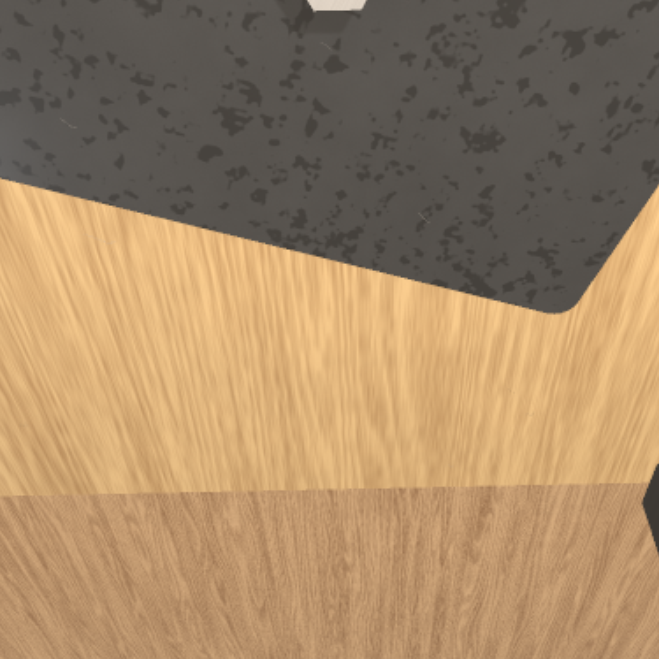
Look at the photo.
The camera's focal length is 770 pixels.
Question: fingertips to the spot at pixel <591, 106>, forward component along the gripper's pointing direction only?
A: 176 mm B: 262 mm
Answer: B

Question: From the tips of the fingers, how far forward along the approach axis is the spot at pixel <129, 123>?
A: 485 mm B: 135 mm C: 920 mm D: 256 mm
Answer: D

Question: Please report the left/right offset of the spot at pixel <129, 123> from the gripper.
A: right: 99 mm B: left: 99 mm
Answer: B

